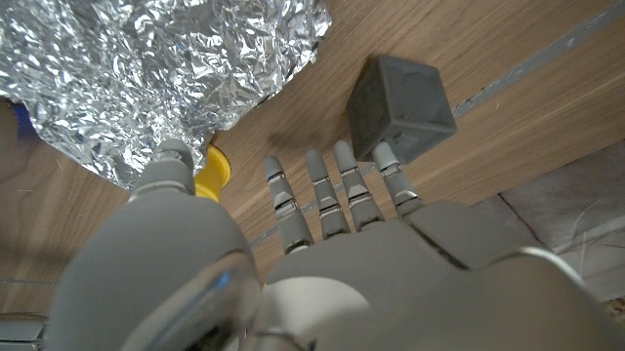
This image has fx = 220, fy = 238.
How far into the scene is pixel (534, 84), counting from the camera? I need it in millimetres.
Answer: 219 mm
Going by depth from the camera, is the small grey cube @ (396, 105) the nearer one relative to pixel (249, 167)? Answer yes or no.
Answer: yes
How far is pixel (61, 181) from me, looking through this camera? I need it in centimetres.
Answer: 22.3 cm
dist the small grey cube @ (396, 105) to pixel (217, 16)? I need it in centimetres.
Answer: 12.3 cm
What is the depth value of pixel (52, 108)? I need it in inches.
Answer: 5.6 in
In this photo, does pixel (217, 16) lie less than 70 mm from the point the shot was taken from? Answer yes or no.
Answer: no
